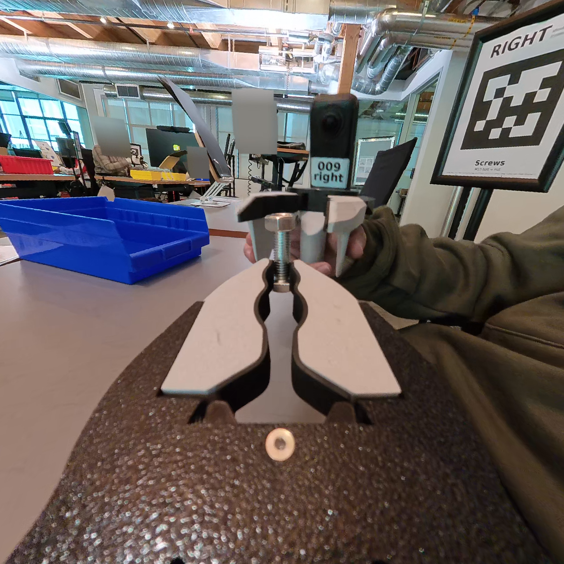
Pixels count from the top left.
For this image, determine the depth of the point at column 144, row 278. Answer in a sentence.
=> The camera is 40.0 centimeters from the point at column 144, row 278.
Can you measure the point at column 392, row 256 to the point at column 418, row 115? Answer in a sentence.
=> It comes to 578.9 centimeters.
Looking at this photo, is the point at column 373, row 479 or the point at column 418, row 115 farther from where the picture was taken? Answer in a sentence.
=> The more distant is the point at column 418, row 115.
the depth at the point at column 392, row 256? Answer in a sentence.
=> It's roughly 26.7 centimeters from the lens.
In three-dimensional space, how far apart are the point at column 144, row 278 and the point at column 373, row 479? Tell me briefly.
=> 43.6 centimeters or so.
